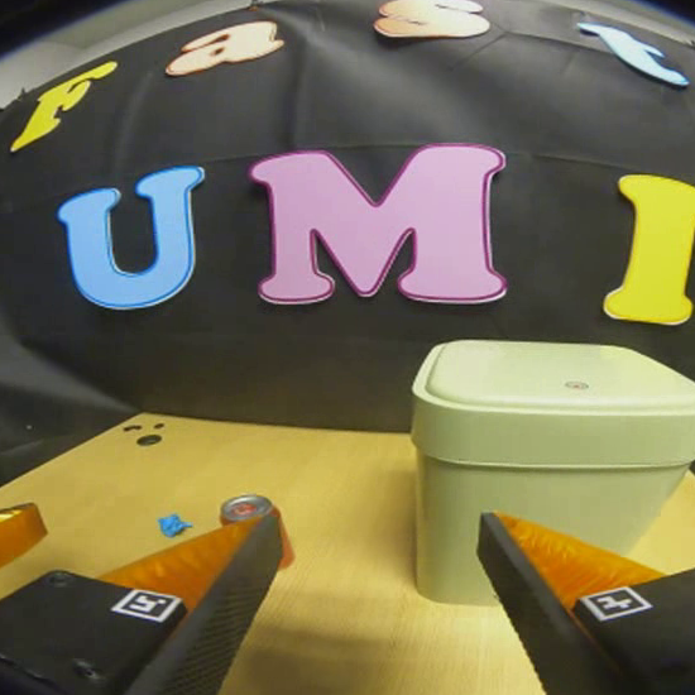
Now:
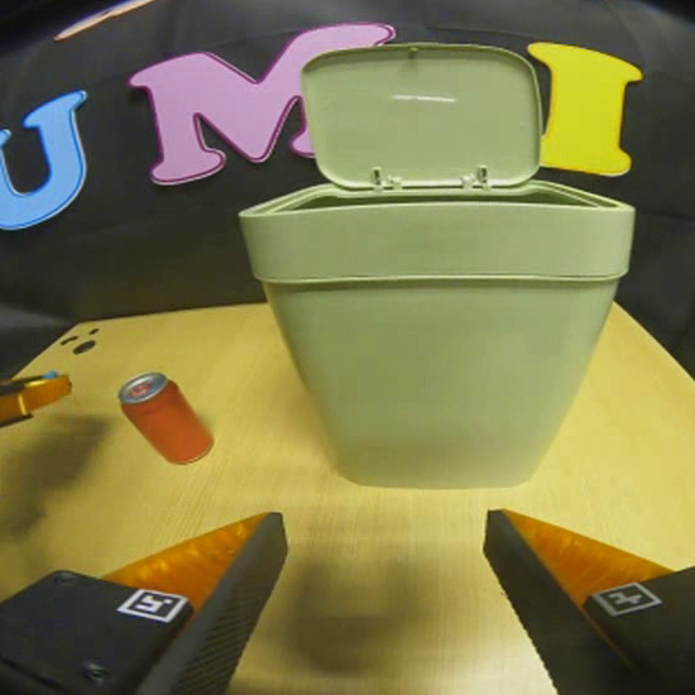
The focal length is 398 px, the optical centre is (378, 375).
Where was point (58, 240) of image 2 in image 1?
[149, 330]
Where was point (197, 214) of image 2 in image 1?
[297, 337]
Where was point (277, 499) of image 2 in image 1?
[356, 612]
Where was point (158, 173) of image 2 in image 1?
[267, 289]
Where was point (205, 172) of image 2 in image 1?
[313, 297]
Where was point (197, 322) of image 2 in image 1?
[273, 438]
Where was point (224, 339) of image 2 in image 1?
[302, 459]
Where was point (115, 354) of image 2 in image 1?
[186, 455]
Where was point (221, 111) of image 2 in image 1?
[338, 233]
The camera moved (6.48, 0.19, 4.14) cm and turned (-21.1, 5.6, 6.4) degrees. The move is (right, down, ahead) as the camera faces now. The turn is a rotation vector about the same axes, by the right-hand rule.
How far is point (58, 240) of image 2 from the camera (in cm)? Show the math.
Match in image 1: (149, 330)
Lens distortion: too large to triangulate
Estimated depth ≈ 50.8 cm
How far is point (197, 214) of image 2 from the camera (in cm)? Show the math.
Match in image 1: (297, 337)
Lens distortion: too large to triangulate
Estimated depth ≈ 53.0 cm
